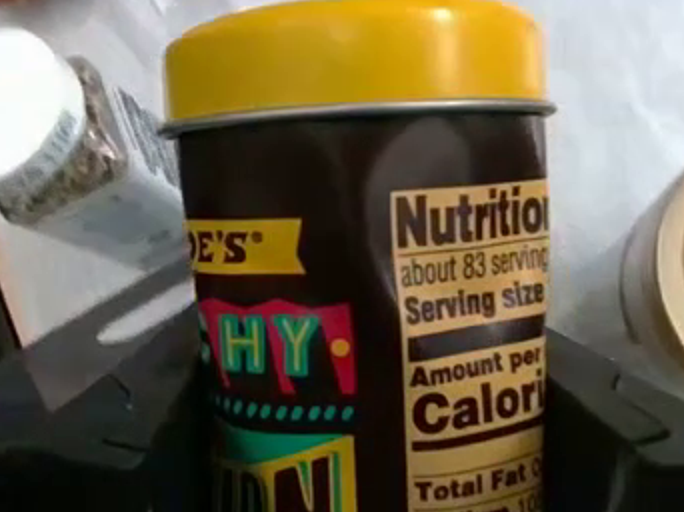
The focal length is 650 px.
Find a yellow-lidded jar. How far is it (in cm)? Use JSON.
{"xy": [353, 249], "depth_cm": 6.3}
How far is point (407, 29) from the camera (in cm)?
6.2
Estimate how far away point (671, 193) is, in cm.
12.4
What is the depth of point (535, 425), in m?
0.071
